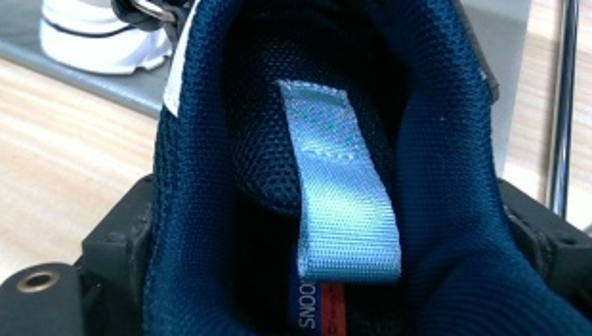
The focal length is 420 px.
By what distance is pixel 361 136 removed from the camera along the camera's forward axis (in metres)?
0.085

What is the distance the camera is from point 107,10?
0.726 feet

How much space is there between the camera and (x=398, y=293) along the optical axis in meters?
0.079

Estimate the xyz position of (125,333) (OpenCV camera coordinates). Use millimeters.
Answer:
(-29, 28, 70)

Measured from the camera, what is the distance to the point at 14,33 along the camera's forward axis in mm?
259

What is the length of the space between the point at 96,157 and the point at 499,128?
23.1cm

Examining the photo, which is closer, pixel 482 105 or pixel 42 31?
pixel 482 105

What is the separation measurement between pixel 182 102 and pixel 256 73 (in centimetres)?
2.2

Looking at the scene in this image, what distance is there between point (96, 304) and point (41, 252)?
0.501ft

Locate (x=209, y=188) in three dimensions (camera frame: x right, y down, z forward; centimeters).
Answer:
(-1.5, 0.3, 7.0)

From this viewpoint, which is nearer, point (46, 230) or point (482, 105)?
point (482, 105)

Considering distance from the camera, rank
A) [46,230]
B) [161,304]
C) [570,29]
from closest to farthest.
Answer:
[161,304] < [46,230] < [570,29]

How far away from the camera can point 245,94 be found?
0.085 metres

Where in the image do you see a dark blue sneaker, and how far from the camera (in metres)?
(325, 161), 0.080 metres

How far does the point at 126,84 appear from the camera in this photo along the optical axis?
240mm

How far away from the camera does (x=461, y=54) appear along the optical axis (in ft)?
0.232

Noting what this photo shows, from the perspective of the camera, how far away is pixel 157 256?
2.64 inches

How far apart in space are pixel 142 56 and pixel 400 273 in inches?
8.47
